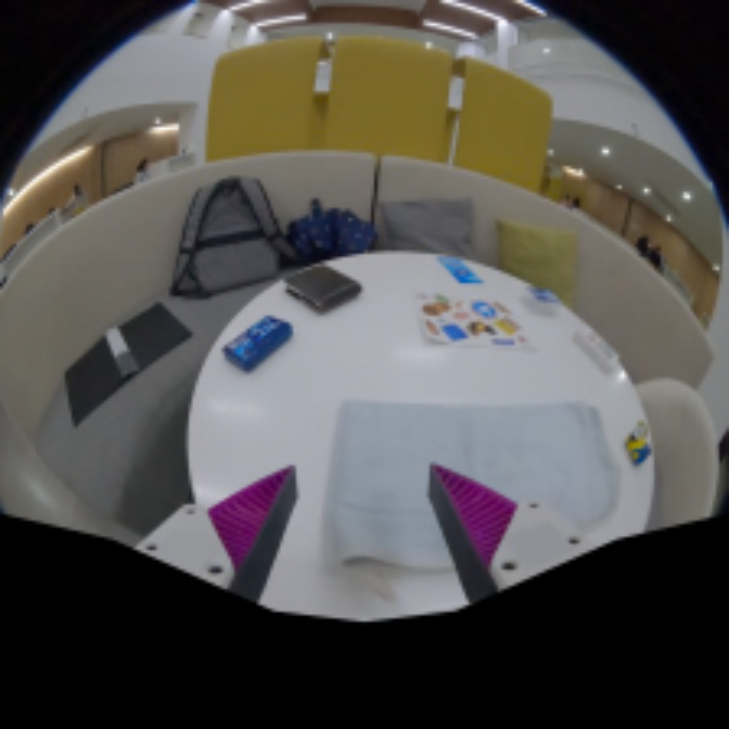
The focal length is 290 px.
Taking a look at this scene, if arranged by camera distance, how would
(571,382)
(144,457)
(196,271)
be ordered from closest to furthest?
(571,382), (144,457), (196,271)

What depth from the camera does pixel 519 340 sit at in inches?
18.15

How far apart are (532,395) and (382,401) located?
227mm

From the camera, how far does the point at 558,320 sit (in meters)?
0.535

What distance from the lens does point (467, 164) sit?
3.612 feet

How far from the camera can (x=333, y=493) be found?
0.835 feet

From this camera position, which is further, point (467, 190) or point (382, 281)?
point (467, 190)

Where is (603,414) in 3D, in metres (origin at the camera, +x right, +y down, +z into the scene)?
(0.409, 0.088, 0.348)

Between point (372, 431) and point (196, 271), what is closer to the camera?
point (372, 431)

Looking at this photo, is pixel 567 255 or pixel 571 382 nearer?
pixel 571 382

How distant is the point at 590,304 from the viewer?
1009mm

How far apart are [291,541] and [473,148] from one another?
160.6 centimetres

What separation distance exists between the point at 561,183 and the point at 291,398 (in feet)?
32.010

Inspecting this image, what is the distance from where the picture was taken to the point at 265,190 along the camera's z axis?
34.88 inches

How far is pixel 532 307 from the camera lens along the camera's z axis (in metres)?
0.538

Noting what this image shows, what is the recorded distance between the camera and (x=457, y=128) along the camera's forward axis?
36.98 inches

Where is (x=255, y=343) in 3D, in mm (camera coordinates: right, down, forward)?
(-147, -27, 364)

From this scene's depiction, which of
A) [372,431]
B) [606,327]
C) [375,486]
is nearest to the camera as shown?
[375,486]

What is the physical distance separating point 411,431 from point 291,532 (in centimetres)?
17.0

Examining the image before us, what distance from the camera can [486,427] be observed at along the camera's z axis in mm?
321

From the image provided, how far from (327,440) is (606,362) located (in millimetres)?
553

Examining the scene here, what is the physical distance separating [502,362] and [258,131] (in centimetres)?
137.2

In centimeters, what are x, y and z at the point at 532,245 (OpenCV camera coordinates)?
(73.1, -51.5, 101.0)
